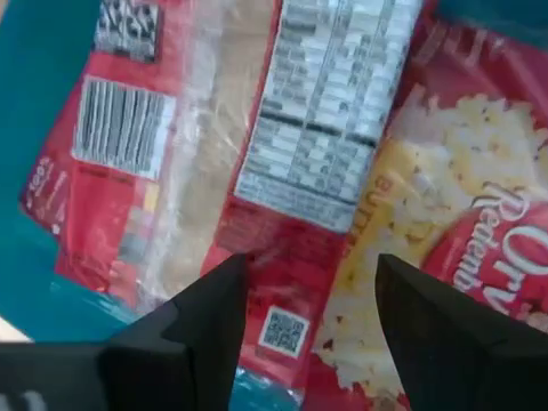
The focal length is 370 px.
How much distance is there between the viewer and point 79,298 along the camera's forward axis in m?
0.149

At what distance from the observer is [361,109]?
9.9 cm

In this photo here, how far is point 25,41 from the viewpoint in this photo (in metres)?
0.142

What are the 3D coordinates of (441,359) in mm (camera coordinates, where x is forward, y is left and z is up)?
(70, -32, -29)

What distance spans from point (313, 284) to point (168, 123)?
0.070 m

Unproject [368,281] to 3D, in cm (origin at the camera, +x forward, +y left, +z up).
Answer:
(12.2, -3.1, -2.5)

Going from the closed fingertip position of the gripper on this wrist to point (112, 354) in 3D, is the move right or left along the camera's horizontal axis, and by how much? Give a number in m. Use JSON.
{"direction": "left", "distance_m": 0.026}

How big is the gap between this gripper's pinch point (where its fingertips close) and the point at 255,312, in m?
0.021

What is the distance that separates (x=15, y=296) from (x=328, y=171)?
13.2 centimetres

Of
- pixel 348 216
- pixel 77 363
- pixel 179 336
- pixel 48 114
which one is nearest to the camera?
pixel 77 363

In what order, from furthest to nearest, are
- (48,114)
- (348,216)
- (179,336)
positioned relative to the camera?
(48,114) → (348,216) → (179,336)

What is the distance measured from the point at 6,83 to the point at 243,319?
5.19 inches

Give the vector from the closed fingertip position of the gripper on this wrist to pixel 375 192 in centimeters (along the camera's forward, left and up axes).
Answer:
(0.9, -2.2, 2.3)

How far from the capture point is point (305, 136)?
103mm

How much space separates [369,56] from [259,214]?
0.170 ft

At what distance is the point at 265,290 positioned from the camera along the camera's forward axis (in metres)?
0.111

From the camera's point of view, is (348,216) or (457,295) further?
(348,216)

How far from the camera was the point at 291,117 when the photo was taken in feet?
0.337

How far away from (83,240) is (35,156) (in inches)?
2.00

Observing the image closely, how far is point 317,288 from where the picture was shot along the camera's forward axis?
110mm

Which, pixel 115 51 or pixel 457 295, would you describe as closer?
pixel 457 295

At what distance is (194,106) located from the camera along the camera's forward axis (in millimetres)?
119

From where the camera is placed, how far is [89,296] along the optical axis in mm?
149

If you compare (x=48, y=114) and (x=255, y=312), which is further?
(x=48, y=114)

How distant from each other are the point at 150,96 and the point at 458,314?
109 millimetres

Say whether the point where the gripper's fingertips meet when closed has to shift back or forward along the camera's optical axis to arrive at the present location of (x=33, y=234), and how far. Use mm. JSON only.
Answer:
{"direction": "forward", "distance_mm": 52}

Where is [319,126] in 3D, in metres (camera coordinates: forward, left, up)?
(0.102, -0.012, 0.022)
